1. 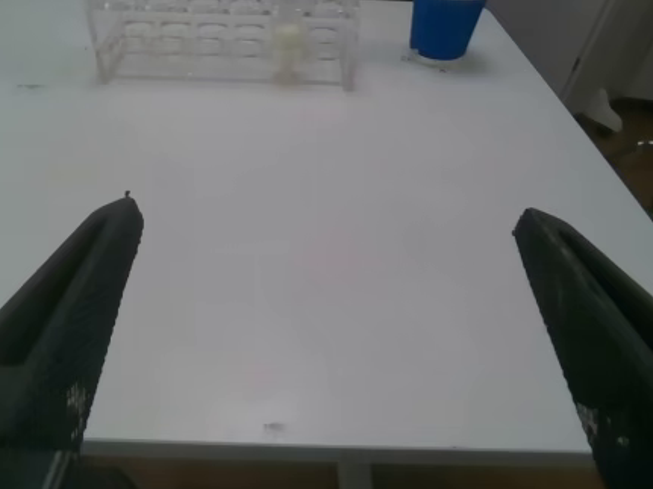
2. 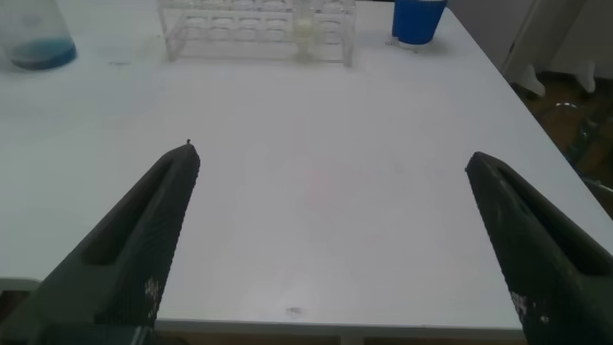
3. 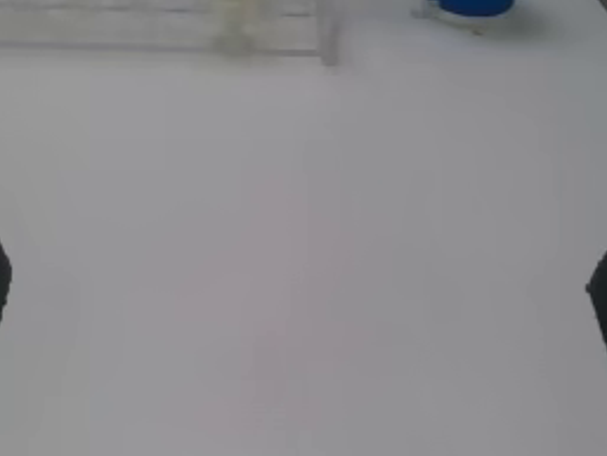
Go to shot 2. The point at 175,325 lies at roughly 22.4 cm from the camera.
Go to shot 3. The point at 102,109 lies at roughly 41.8 cm from the camera.
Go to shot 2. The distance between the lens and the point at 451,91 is 42.7 cm.
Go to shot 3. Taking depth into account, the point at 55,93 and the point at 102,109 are 3.3 cm apart.
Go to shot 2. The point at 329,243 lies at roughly 26.6 cm from the camera.
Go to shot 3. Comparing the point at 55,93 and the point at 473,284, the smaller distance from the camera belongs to the point at 473,284.
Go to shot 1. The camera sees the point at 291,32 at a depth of 43.4 cm.
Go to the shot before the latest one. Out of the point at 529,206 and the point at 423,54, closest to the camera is the point at 529,206.
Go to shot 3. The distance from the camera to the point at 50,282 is 31.4 cm.
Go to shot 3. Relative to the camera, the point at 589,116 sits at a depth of 45.3 cm.
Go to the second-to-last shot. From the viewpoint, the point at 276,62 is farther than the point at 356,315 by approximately 23.5 cm.
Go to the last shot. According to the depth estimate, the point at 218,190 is 37.3 cm from the camera.
